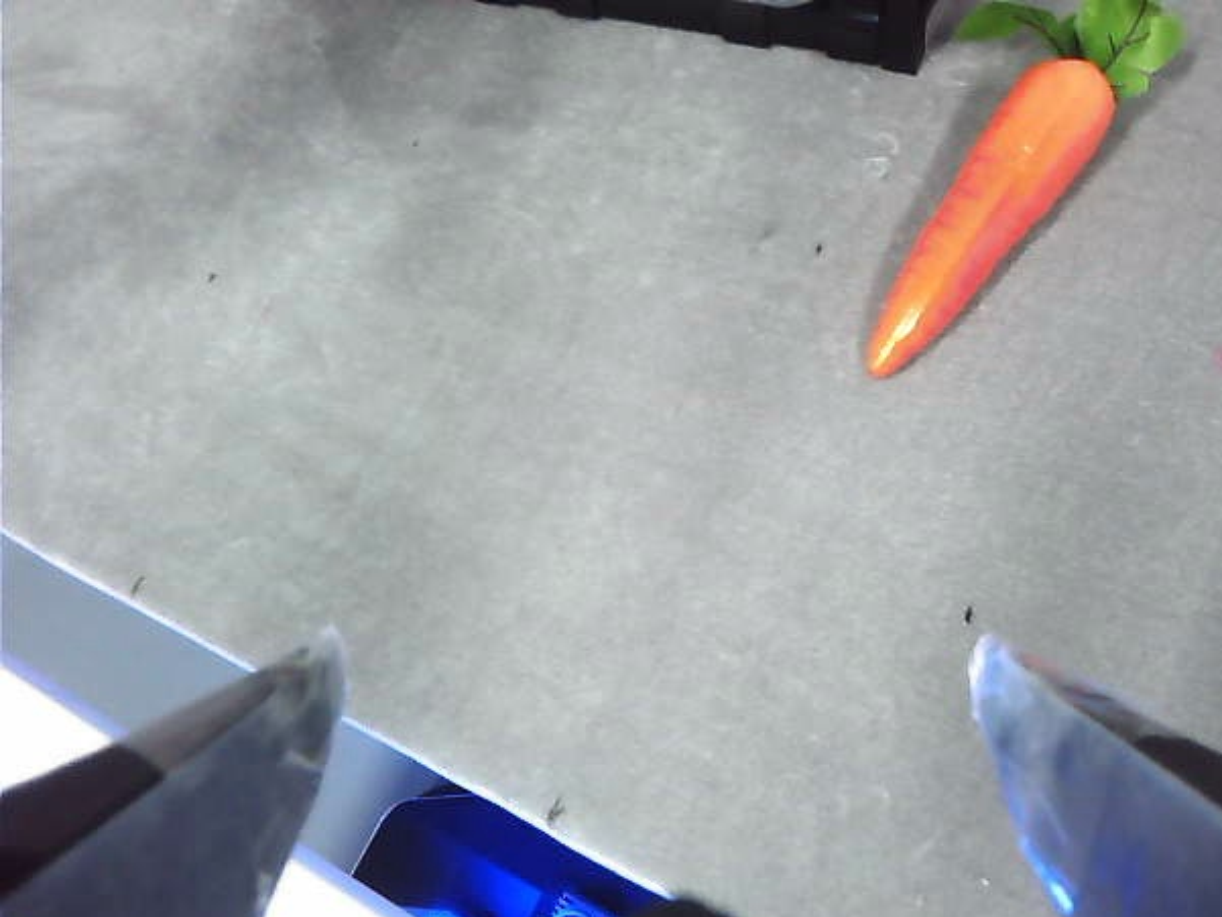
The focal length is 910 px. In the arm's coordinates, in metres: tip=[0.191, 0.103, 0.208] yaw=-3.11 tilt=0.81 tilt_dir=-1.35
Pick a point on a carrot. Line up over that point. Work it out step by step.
Carrot: at (1050, 123)
Where the gripper would land: (775, 800)
Gap right in the image ≈ 0.115 m
Gap up in the image ≈ 0.235 m
Image right, in the arm's axes = (cos(yaw), sin(yaw)) = (cos(-3.11), sin(-3.11)) = (-1.000, -0.032)
Image up, in the arm's axes = (-sin(yaw), cos(yaw)) = (0.032, -1.000)
Move = gap right × image right + gap up × image up = 0.115 × (-1.000, -0.032) + 0.235 × (0.032, -1.000) = (-0.107, -0.239) m
Goal = tip + move = (0.191, 0.103) + (-0.107, -0.239) = (0.084, -0.136) m
Distance to move = √((-0.107)² + (-0.239)²) = 0.262 m
Lined up before the move (within 0.02 m)? 0.262 ≥ 0.02, so no
